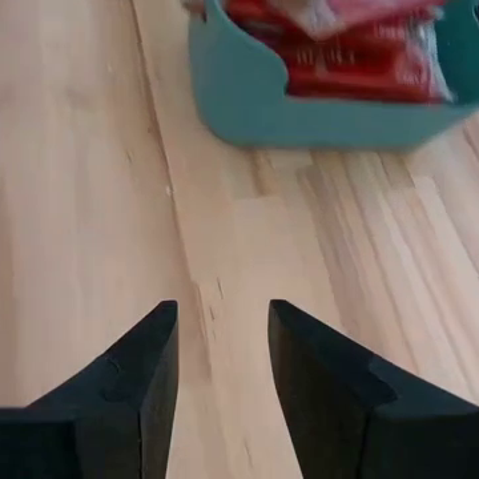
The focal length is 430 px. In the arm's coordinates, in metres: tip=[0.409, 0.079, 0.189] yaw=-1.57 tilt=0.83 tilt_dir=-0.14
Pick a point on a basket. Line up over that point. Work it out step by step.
Basket: at (257, 117)
Going straight down, the gripper lands at: (156, 401)
Gap right in the image ≈ 0.066 m
Gap up in the image ≈ 0.203 m
Image right, in the arm's axes = (cos(yaw), sin(yaw)) = (cos(-1.57), sin(-1.57)) = (0.001, -1.000)
Image up, in the arm's axes = (-sin(yaw), cos(yaw)) = (1.000, 0.001)
Move = gap right × image right + gap up × image up = 0.066 × (0.001, -1.000) + 0.203 × (1.000, 0.001) = (0.203, -0.066) m
Goal = tip + move = (0.409, 0.079) + (0.203, -0.066) = (0.612, 0.013) m
Length of the move = √(0.203² + (-0.066)²) = 0.213 m
Already lined up (within 0.02 m)? 0.213 ≥ 0.02, so no
